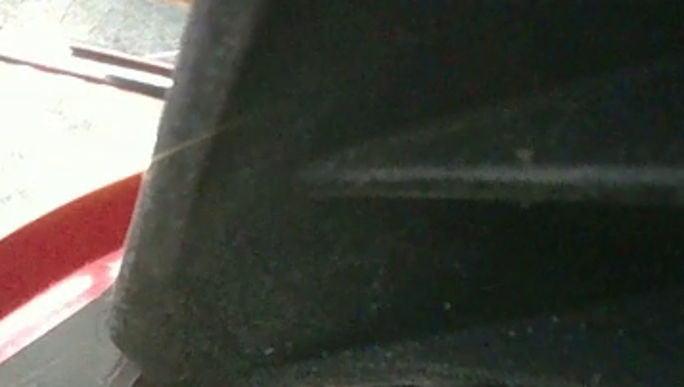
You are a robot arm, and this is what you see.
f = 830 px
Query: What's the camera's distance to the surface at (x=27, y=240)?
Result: 0.181 m
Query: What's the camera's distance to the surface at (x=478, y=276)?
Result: 0.053 m
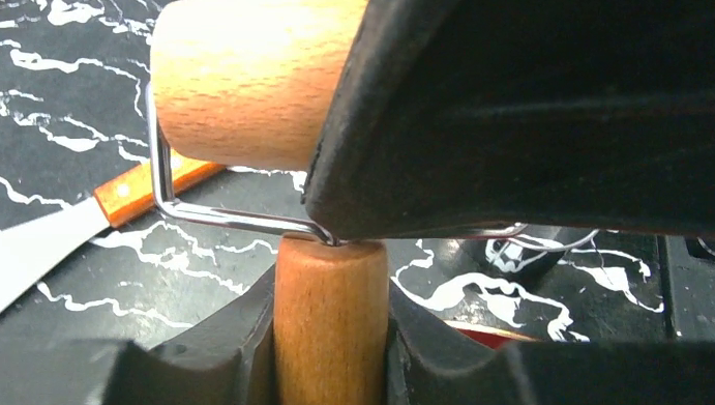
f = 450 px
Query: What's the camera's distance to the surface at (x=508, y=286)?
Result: 0.232 m
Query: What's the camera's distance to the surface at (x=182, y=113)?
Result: 0.065 m
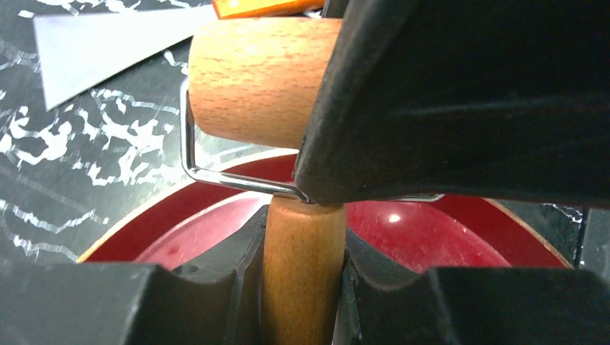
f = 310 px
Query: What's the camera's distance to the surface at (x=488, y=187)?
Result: 0.055 m
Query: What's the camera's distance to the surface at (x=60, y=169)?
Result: 0.184 m
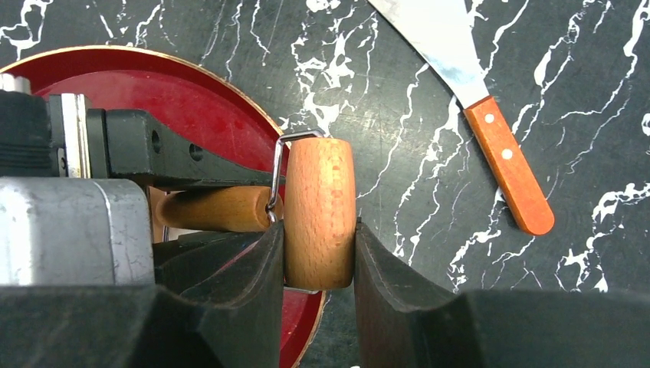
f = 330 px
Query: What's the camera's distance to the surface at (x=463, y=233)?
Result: 0.272 m
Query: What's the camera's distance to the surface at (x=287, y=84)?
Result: 0.254 m
